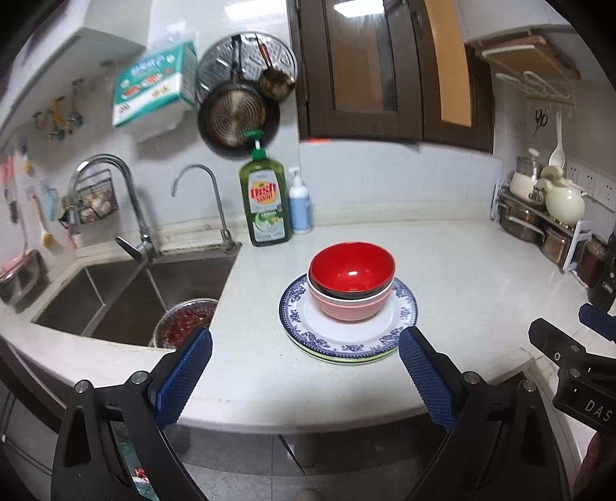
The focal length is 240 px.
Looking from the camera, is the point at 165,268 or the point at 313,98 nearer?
the point at 313,98

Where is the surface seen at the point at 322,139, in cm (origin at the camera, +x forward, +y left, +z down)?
(61.6, -4.9, -35.1)

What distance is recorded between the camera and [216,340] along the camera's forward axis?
340mm

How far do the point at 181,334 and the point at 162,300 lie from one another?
21.2 cm

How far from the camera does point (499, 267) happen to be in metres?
0.440

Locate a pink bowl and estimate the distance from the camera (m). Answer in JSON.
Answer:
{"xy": [349, 311], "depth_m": 0.302}

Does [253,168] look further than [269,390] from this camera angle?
Yes

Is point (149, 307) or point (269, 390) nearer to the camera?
point (269, 390)

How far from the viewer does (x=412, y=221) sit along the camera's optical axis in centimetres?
69.8

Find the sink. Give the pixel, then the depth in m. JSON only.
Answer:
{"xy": [127, 293], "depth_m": 0.517}

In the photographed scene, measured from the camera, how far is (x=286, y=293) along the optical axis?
395 millimetres

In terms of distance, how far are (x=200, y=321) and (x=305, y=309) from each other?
348mm

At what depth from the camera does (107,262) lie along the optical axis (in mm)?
660

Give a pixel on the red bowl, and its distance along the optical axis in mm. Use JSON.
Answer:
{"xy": [352, 270], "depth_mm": 367}

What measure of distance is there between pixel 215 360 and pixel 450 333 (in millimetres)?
359

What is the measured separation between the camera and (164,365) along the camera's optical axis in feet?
0.245

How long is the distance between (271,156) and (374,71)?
16.52 inches

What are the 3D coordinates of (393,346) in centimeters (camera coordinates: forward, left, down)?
(27.8, -11.4, 11.0)

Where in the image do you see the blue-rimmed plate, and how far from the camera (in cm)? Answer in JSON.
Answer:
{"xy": [349, 341], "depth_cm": 30.6}

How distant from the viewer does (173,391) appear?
6.9 centimetres

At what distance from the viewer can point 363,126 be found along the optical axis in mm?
576
